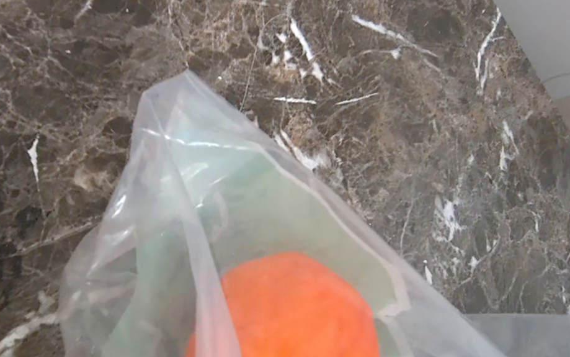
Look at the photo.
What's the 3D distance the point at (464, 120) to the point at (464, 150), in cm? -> 2.4
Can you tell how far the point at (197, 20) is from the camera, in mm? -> 227
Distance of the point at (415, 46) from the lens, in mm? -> 339
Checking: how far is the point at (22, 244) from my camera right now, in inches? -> 5.8
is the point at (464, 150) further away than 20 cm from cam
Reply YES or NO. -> YES
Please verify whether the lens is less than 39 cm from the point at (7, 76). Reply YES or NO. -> YES
